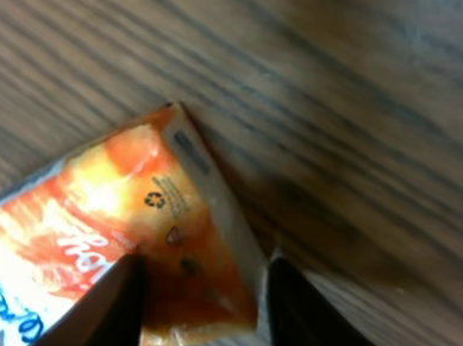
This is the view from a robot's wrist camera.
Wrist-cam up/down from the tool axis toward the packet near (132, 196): Up
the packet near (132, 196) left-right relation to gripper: Left
